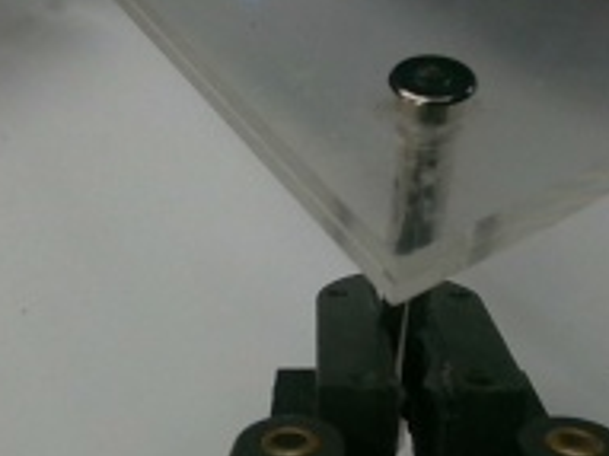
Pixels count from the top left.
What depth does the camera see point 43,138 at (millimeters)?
about 213 millimeters
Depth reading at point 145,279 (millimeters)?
about 168 millimeters
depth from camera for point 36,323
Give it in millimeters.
about 167 millimeters
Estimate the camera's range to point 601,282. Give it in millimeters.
about 139 millimeters
